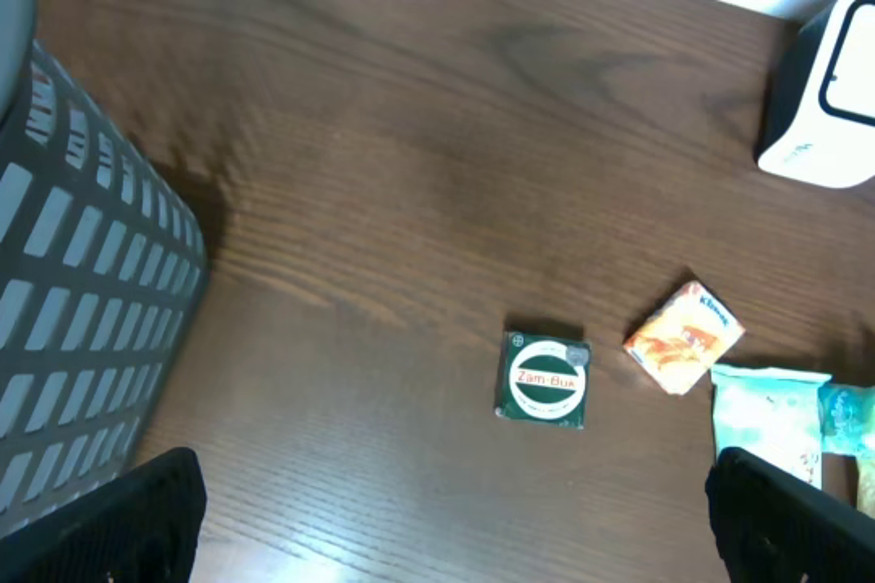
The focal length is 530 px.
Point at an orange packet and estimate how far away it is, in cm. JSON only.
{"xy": [691, 332], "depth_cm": 38.9}
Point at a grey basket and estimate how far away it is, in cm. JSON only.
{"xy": [67, 253], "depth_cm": 21.2}
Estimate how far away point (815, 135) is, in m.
0.391
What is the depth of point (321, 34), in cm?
43.9
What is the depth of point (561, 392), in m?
0.380
